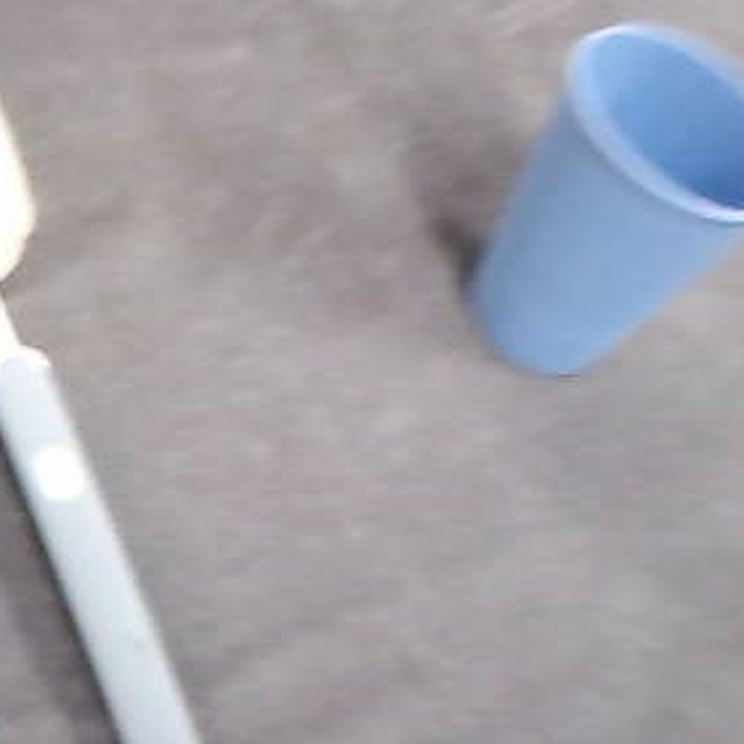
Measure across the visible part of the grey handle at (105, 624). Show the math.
True size ≈ 1.9 cm
Edges: (80, 634), (147, 609)
Size in pixels = √((147 - 80)² + (634 - 609)²) = 72 px
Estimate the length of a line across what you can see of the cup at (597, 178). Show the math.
True size ≈ 7.0 cm
Edges: (551, 121), (682, 285)
Size in pixels = √((682 - 551)² + (285 - 121)²) = 210 px
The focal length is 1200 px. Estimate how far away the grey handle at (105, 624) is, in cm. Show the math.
Depth = focal length × true size / size in pixels = 1200 × 1.9 / 72 = 31.7 cm
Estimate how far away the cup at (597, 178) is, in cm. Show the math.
Depth = focal length × true size / size in pixels = 1200 × 7.0 / 210 = 40.0 cm
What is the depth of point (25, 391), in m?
0.350
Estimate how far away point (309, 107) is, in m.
0.487
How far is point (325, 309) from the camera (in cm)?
43.8
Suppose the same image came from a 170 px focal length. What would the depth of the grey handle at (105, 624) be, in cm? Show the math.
Depth = focal length × true size / size in pixels = 170 × 1.9 / 72 = 4.5 cm
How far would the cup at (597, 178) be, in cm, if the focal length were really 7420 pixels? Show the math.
Depth = focal length × true size / size in pixels = 7420 × 7.0 / 210 = 247.3 cm
